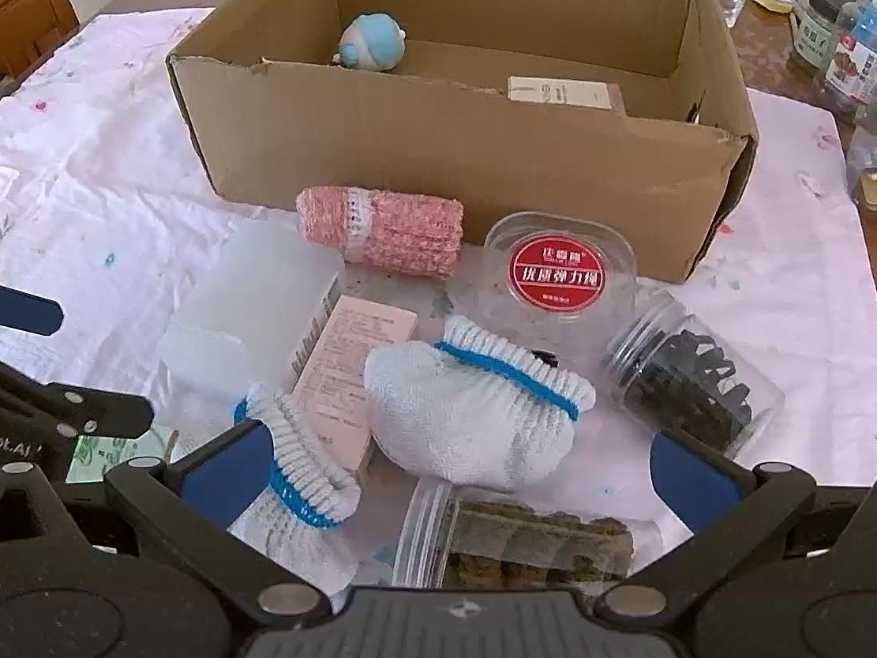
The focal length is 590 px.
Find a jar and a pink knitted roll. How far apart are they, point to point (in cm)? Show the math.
Jar: at (524, 542), depth ≈ 19.2 cm
Pink knitted roll: at (382, 226), depth ≈ 26.4 cm
Difference in the image plane ≈ 13.1 cm
Depth difference = 26.4 − 19.2 = 7.2 cm
Straight-line distance = √(difference in the image plane² + depth difference²) = √(13.1² + 7.2²) = 14.9 cm
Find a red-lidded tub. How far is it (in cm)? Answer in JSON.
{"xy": [560, 269], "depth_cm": 26.7}
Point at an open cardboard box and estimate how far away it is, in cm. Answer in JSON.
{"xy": [469, 147], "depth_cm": 26.3}
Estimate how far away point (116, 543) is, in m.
0.077
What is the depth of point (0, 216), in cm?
33.8
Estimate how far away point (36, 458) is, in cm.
13.6
